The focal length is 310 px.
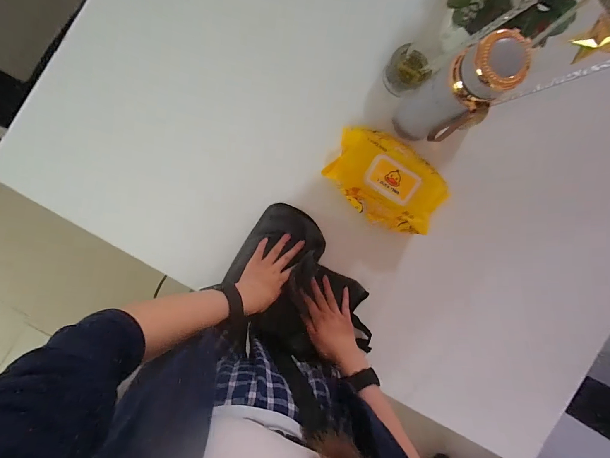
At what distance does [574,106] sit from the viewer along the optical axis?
387 mm

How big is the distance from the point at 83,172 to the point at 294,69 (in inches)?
19.09

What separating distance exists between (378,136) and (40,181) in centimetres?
59.8

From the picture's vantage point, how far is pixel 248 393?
38.0cm

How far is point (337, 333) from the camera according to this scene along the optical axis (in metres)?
0.514

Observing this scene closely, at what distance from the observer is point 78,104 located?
0.551 m

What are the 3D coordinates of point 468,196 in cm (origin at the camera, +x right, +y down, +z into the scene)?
(27.3, -5.5, 51.1)

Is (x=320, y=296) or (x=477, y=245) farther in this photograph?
(x=320, y=296)

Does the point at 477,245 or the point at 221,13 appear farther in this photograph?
the point at 221,13

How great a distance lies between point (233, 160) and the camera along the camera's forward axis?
2.403ft

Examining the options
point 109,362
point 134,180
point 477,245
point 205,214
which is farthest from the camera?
point 205,214

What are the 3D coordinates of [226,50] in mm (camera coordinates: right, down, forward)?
(-170, -386, 664)

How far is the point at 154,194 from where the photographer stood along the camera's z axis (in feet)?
2.158

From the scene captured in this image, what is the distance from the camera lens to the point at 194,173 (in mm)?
703

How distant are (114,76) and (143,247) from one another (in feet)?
1.099

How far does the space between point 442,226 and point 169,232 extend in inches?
22.47

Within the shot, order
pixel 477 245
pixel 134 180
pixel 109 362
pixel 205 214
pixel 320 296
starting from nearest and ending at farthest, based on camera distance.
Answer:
pixel 109 362
pixel 477 245
pixel 320 296
pixel 134 180
pixel 205 214

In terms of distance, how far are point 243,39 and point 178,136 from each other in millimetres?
254

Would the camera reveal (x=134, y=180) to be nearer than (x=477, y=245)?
No

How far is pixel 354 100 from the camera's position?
2.240ft

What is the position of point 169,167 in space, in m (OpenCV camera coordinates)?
(-0.297, -0.135, 0.671)

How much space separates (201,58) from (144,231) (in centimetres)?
38.8

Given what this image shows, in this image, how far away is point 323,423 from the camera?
0.417 m
